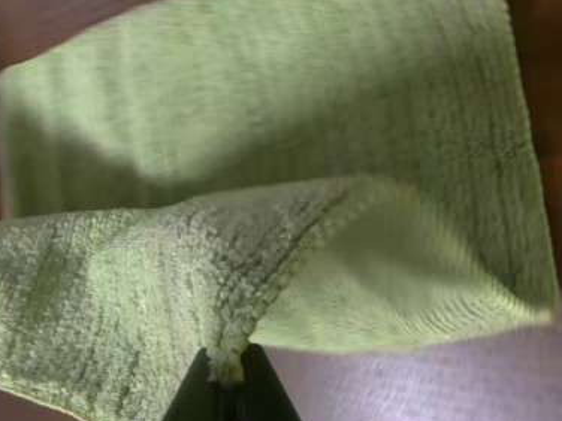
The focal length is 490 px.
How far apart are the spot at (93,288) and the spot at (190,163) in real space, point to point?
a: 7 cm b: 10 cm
a
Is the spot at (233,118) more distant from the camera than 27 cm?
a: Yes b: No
b
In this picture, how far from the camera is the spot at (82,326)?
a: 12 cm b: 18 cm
b
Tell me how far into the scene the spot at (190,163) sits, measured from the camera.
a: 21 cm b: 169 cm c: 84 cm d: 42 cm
a
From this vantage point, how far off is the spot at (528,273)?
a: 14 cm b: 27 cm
a
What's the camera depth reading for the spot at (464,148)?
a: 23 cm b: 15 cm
b
